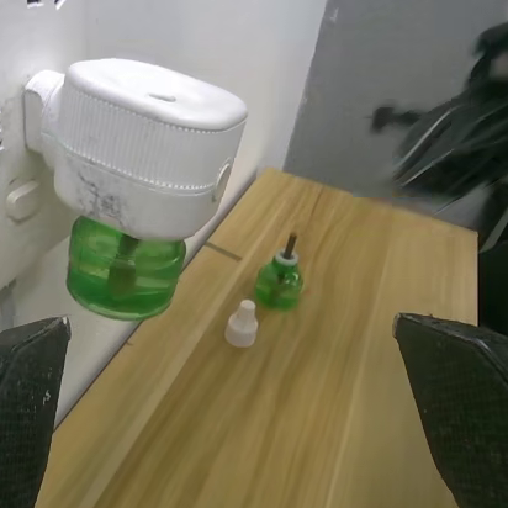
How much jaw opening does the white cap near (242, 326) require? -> 0.025 m
